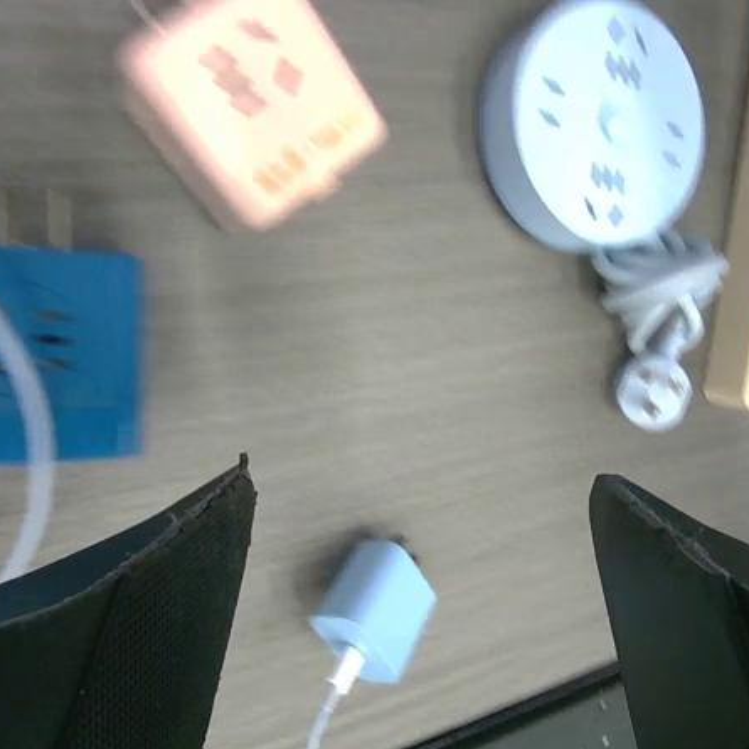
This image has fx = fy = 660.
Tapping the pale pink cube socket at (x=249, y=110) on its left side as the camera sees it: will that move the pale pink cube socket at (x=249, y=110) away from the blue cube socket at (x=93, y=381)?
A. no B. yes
B
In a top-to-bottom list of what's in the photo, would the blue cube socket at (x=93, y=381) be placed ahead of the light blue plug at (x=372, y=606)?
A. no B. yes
B
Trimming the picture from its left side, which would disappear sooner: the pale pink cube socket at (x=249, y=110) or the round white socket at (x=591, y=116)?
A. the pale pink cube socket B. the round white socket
A
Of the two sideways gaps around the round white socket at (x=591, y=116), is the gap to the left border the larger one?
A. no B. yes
B
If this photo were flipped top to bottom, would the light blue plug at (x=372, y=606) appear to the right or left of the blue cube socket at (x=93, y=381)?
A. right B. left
A
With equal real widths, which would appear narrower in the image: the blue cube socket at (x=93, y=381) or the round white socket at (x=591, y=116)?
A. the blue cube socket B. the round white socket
B
